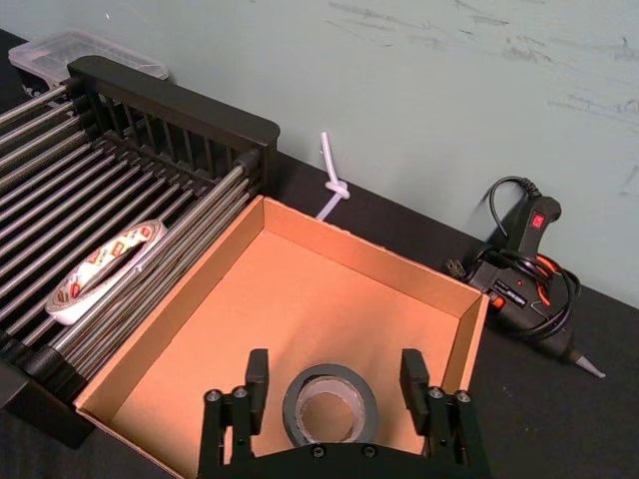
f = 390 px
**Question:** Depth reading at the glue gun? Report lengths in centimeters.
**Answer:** 29.8

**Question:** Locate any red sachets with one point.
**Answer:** Not in this picture.

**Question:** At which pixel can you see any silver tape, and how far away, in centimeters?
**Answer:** [329, 404], 26.8 centimetres

